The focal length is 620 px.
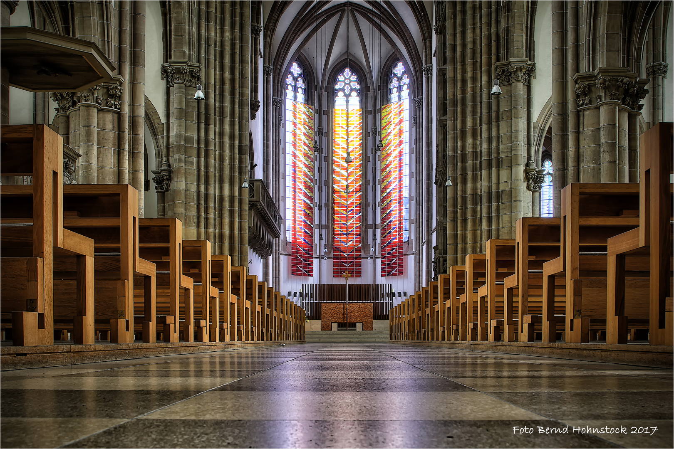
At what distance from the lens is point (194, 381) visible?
6.51 feet

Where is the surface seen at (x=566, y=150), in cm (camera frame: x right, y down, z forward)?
(369, -120, 994)

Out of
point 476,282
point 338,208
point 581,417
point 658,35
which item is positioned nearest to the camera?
point 581,417

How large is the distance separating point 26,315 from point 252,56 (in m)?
18.2

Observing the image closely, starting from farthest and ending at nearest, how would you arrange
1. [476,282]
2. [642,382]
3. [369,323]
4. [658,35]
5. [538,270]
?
[369,323]
[658,35]
[476,282]
[538,270]
[642,382]

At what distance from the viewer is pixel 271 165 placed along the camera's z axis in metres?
27.3

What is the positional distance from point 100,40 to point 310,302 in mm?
21672

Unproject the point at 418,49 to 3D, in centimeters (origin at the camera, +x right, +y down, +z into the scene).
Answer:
(366, -783, 2764)

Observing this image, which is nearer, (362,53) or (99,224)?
(99,224)

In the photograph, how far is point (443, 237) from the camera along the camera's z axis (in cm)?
1969

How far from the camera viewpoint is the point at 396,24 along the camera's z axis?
28.2 m

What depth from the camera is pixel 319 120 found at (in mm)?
32281

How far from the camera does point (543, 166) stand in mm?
26031

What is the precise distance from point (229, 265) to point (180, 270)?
7.01 feet

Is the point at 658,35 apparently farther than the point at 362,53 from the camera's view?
No

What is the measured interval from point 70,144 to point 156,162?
17.2 ft

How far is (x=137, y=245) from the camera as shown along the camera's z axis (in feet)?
14.4

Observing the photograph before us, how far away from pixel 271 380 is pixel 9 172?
204 centimetres

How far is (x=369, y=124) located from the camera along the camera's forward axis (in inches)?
1271

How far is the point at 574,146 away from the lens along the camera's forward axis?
32.0ft

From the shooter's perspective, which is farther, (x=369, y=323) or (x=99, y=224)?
(x=369, y=323)

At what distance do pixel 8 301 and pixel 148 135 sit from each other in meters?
12.8

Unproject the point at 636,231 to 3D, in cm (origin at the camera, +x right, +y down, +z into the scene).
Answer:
(153, 4, 315)
